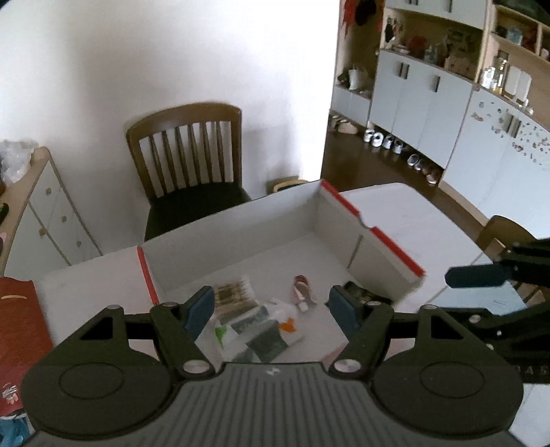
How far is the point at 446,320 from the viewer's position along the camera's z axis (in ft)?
0.243

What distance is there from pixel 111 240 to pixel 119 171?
1.221ft

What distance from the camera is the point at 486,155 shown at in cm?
131.7

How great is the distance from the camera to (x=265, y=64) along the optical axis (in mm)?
881

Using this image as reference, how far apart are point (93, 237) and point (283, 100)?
1073 millimetres

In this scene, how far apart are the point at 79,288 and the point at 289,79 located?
1.051 m

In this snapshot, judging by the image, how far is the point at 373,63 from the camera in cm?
207.0

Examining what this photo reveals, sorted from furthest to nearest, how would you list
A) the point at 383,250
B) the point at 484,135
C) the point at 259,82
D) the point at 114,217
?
the point at 484,135
the point at 114,217
the point at 259,82
the point at 383,250

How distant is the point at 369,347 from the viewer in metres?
0.068

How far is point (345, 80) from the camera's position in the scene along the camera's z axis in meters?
2.438

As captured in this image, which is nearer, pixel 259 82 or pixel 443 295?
pixel 443 295

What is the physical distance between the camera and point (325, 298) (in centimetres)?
36.1

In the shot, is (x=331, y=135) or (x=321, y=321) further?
(x=331, y=135)

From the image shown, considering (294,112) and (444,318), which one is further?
(294,112)

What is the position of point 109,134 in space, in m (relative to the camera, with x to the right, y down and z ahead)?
(-0.602, -0.359, 0.784)

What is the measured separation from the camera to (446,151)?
64.77 inches

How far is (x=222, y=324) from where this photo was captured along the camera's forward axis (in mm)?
296

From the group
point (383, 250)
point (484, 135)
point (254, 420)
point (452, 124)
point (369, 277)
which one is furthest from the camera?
point (452, 124)

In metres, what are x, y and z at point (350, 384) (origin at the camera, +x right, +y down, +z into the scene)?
(0.019, 0.037, 0.052)

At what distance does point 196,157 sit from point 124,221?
448mm

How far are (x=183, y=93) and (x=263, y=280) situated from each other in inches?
31.43

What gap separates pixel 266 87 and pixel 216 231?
858 millimetres

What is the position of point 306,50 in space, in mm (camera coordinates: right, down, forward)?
(149, -764, 894)
